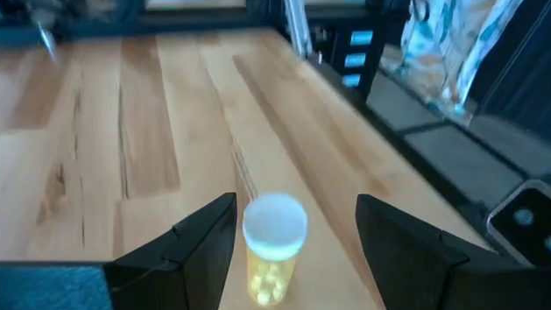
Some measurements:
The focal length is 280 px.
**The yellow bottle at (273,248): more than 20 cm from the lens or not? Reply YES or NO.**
NO.

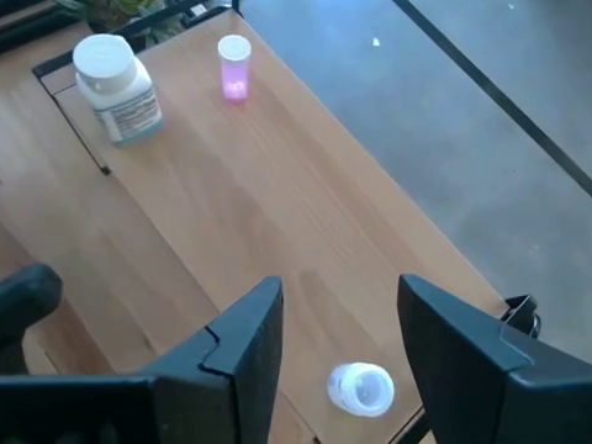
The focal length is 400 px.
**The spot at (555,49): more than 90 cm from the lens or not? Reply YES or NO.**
YES.

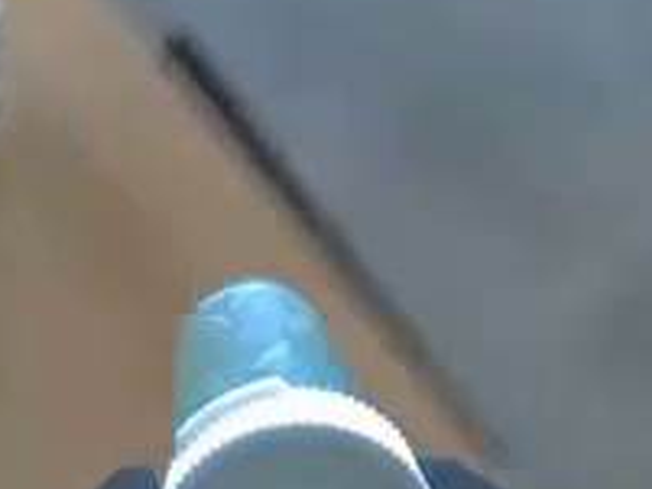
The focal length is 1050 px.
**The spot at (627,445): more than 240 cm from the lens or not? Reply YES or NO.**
NO.

